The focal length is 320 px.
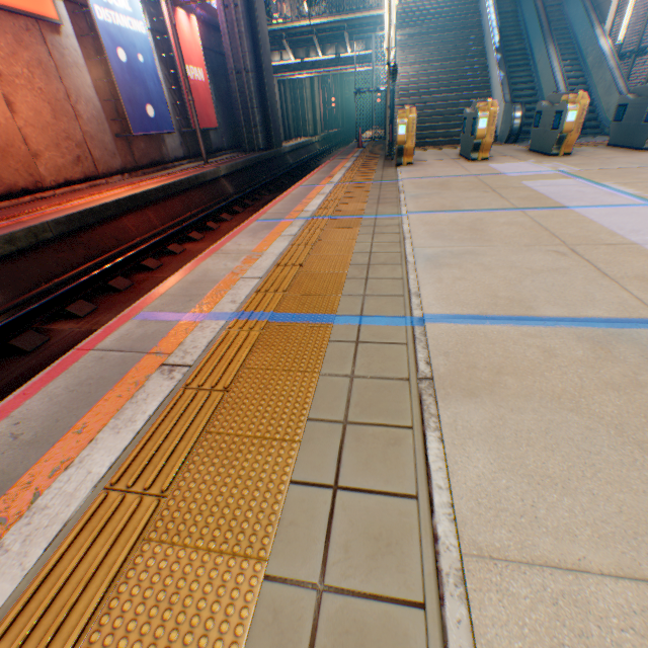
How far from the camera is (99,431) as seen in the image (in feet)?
5.63

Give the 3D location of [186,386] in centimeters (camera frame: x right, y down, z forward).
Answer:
(-82, 37, 194)

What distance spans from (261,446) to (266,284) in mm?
1852

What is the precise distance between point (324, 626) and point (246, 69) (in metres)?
22.0

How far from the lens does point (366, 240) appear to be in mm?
3998

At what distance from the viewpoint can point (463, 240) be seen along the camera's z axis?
3658mm

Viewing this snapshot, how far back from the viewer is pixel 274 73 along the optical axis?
74.6 feet

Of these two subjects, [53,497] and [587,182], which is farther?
[587,182]

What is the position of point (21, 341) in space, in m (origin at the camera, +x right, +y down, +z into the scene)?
(-4.42, 0.26, 4.73)

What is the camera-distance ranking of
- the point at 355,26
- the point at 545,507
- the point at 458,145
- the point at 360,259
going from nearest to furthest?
1. the point at 545,507
2. the point at 360,259
3. the point at 458,145
4. the point at 355,26

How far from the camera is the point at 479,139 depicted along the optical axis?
27.5ft

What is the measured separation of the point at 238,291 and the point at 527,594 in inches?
108

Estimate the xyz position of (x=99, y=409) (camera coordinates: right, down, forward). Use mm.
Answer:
(-1286, 490, 1857)

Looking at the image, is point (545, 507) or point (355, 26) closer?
point (545, 507)

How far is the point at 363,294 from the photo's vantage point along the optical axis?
2.79 metres

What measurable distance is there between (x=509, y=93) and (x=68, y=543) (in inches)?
664

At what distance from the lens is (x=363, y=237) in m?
4.11

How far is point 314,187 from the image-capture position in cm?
750

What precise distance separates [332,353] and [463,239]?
248 cm

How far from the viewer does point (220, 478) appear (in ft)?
4.64

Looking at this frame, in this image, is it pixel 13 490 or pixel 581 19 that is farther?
pixel 581 19

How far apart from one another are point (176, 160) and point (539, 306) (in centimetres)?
1661

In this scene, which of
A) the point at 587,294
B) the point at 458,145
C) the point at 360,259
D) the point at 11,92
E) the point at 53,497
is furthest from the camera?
the point at 458,145
